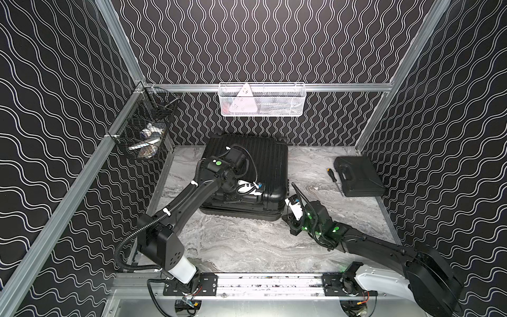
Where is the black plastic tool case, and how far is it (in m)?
(358, 176), 1.020 m
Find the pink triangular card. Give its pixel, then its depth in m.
(244, 102), 0.885 m
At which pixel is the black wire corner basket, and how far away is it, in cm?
(141, 132), 85.5 cm
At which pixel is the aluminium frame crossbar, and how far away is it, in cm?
(149, 87), 92.7 cm
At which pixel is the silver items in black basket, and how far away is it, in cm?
(150, 136), 87.5 cm
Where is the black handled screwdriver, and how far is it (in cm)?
(331, 173), 107.9 cm
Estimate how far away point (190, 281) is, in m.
0.644
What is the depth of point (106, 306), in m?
0.720
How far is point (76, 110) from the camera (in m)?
0.603
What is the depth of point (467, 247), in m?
0.605
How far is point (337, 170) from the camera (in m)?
1.087
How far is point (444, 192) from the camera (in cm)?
68.5
